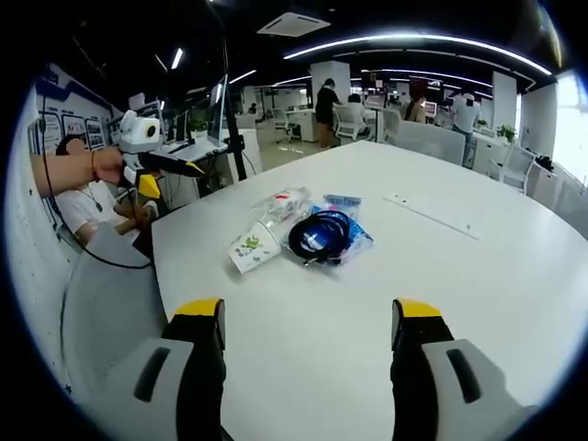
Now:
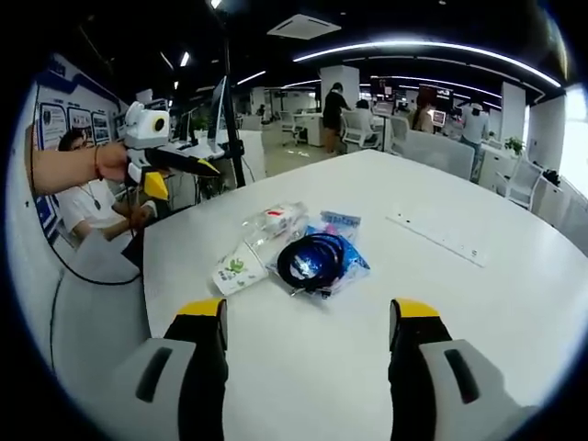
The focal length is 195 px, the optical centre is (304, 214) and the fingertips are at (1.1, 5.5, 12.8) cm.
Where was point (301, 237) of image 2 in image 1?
[308, 216]
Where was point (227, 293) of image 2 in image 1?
[243, 270]
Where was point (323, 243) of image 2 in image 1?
[330, 220]
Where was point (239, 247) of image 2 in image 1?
[253, 226]
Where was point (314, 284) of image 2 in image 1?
[325, 255]
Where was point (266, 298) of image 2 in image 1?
[279, 273]
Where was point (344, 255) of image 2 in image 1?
[349, 230]
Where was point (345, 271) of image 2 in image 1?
[352, 242]
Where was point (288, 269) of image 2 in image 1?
[299, 245]
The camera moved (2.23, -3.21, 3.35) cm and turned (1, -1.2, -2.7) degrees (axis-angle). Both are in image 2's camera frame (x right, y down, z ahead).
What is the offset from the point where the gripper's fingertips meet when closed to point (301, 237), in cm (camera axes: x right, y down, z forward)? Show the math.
Match in image 1: (308, 216)
Lens distortion: small
Corrected for the turn = (308, 216) rotated by (-1, 1.2, 2.7) degrees = (312, 220)
Disparity in y = 220 - 237 = -17 px
Pixels from centre = 220 - 214 = 6 px
Depth = (focal length * move down - pixels from centre * move ahead) / disparity = (195 * (-3.21) - 6 * 3.35) / (-17) = (-625.95 - 20.1) / (-17) = -646.05 / (-17) = 38.0 cm
Right of the camera = (x - centre x) * depth / focal length = (301 - 304) * 38.0 / 195 = -0.6 cm
Down from the camera = (y - centre y) * depth / focal length = (237 - 214) * 38.0 / 195 = 4.5 cm
From the fingertips = (right, down, depth) - fingertips = (-0.6, 4.5, 38.0) - (1.1, 5.5, 12.8) = (-1.7, -1.0, 25.2) cm
Between the fingers? no
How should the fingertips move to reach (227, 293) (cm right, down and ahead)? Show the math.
Match in image 1: (243, 270)
Lens distortion: too large to triangulate
Estimated depth ≈ 27.3 cm
Right of the camera ≈ -12.2 cm
Down from the camera ≈ 12.5 cm
From the fingertips = (right, down, depth) - fingertips = (-12.2, 12.5, 27.3) - (1.1, 5.5, 12.8) = (-13.3, 7.0, 14.5) cm
Between the fingers? no
